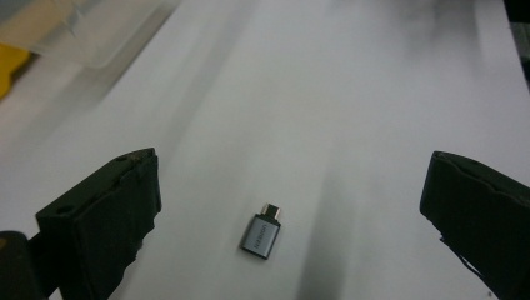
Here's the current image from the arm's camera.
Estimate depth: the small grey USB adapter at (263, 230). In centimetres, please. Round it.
13
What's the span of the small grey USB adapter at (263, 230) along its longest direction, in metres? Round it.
0.03
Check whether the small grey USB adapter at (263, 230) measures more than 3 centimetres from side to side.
no
